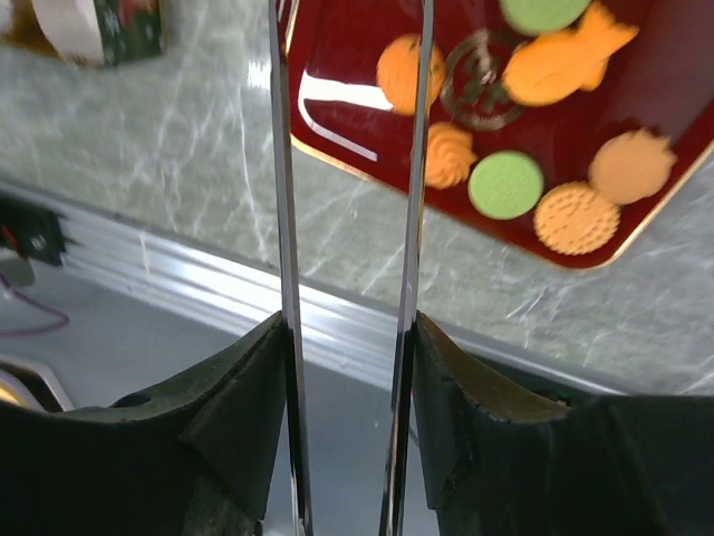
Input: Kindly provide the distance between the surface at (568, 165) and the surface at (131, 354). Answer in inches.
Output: Roughly 20.3 in
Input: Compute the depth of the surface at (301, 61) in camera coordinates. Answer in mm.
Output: Roughly 281 mm
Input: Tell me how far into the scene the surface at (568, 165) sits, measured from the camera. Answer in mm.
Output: Roughly 268 mm
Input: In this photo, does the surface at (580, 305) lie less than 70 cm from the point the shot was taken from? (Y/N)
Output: Y
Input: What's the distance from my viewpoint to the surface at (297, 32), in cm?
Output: Roughly 27.0 cm
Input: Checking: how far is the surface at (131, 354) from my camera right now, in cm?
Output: Roughly 53.1 cm
